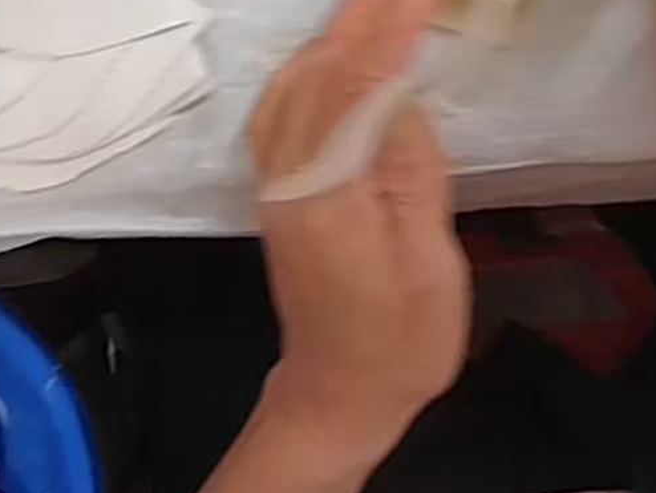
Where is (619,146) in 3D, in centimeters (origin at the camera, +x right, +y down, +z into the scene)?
(10.0, -3.5, 31.2)

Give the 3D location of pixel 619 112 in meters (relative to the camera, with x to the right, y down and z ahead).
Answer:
(0.099, -0.047, 0.308)

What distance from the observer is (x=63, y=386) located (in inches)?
16.41

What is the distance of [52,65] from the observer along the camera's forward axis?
31.0cm

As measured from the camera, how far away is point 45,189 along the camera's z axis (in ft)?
1.05

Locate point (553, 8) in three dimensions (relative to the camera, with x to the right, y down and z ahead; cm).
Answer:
(7.6, -8.1, 30.2)

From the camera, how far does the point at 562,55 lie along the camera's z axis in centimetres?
30.3

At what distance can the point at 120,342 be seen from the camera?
0.85 m

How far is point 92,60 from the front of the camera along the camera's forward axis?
307 mm

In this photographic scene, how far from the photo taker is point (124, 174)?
1.040ft

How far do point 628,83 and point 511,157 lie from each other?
4.6cm

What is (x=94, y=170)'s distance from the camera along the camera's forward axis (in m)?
0.32

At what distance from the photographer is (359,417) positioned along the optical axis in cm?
27.0
